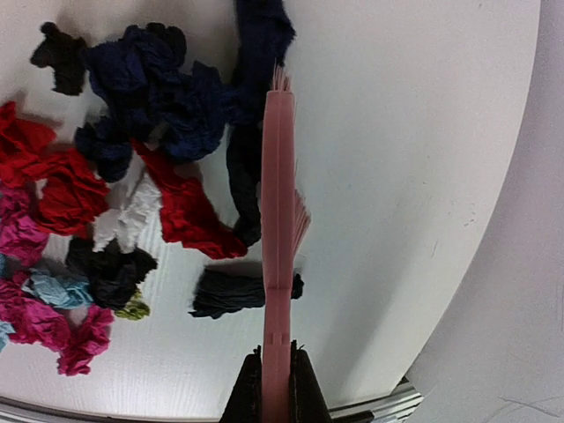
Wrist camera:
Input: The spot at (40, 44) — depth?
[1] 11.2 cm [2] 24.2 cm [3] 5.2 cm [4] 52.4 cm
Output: 1
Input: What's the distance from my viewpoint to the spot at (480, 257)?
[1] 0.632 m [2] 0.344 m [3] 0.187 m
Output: 2
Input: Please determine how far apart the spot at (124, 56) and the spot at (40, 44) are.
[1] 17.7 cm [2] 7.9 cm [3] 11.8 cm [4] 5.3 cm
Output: 4
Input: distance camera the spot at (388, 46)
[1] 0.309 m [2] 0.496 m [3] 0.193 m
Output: 3
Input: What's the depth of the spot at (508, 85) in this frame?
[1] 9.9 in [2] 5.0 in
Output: 1
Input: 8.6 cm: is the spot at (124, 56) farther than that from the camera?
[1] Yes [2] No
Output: 1
